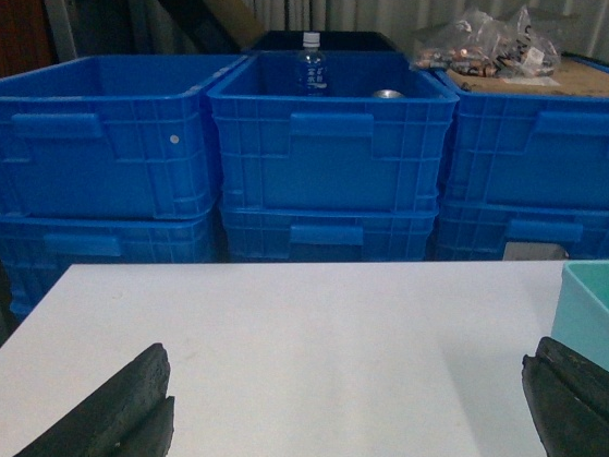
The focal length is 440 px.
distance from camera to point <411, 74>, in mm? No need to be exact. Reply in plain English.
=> From the lens, point <411, 74> is about 804 millimeters away.
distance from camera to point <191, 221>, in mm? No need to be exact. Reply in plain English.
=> From the lens, point <191, 221> is about 590 millimeters away.
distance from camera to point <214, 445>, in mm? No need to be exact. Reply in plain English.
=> From the lens, point <214, 445> is about 355 millimeters away.
